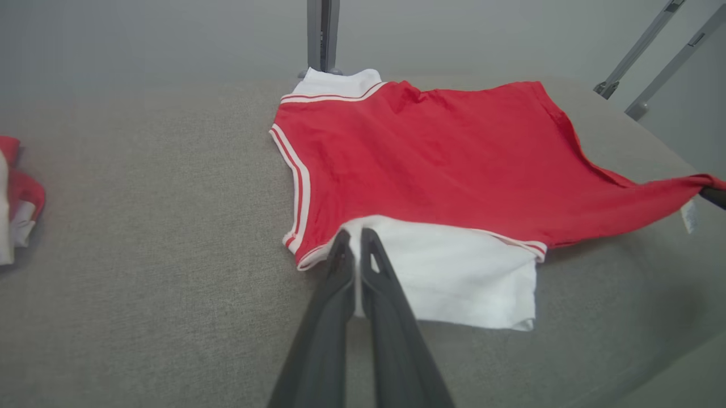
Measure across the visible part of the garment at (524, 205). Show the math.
Real span ≈ 36.5 cm
Opposite edges: (295, 188), (665, 216)
Span in pixels = √((665 − 295)² + (216 − 188)²) = 371 px
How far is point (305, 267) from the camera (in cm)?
23.1
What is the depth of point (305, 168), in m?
0.290
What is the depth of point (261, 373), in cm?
19.1
